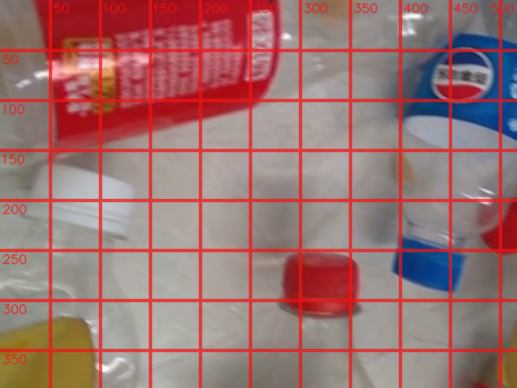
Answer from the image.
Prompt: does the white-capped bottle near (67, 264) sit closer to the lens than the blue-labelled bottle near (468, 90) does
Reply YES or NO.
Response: YES

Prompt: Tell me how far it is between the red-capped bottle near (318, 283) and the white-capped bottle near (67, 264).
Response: 3.5 inches

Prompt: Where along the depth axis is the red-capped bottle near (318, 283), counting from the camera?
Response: 8.2 inches

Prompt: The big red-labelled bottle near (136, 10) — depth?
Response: 5.1 inches

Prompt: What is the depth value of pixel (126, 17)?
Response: 5.0 inches

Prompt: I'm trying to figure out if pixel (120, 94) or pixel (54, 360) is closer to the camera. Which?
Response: pixel (54, 360)

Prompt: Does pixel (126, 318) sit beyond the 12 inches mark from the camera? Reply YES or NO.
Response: NO

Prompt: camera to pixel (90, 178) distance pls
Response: 6.5 inches

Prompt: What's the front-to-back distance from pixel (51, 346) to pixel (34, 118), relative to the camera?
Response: 1.9 inches

